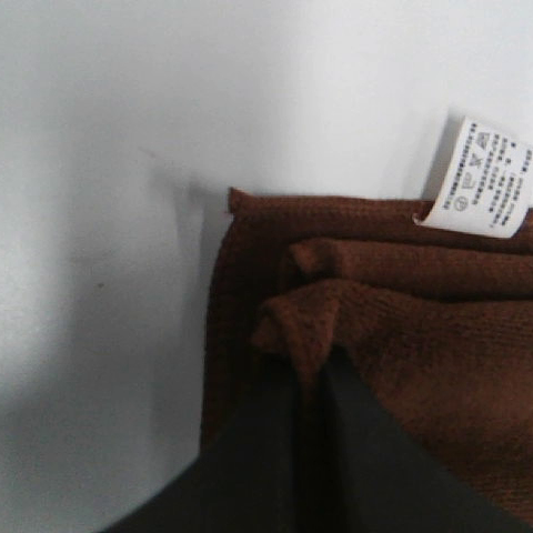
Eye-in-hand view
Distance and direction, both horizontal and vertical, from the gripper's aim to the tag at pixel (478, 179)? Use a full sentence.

The in-plane displacement between the gripper axis and the tag at pixel (478, 179) amounts to 44 mm right and 39 mm up.

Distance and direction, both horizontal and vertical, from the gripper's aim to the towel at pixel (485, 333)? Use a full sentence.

The in-plane displacement between the gripper axis and the towel at pixel (485, 333) amounts to 43 mm right and 7 mm up.

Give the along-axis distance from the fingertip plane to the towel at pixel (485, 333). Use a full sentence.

Along the tool axis, the towel at pixel (485, 333) sits beyond the tool tip by 11 mm.

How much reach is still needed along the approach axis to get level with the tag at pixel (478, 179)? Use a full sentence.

Moving straight along its axis, the tool tip reaches the level of the tag at pixel (478, 179) after 32 mm.

